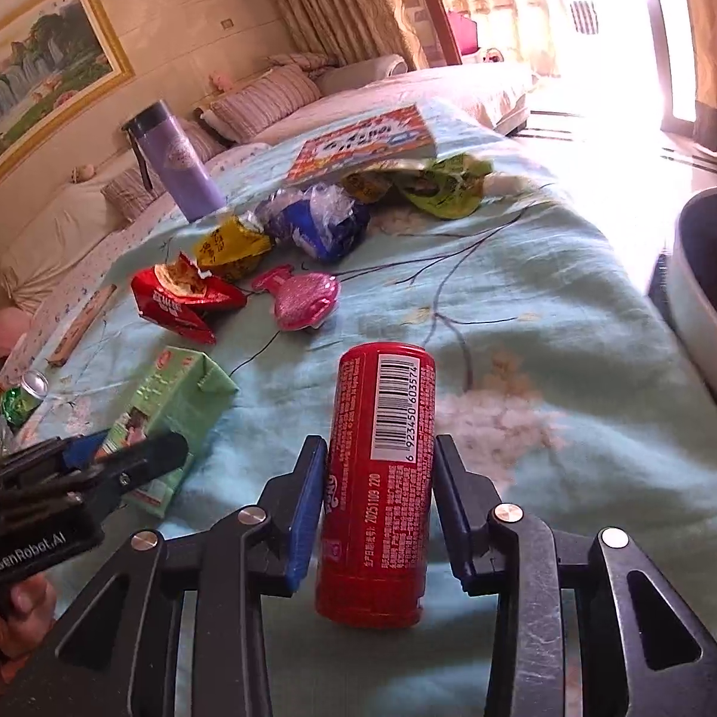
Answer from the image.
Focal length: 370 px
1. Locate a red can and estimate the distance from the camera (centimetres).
(377, 479), 10 centimeters
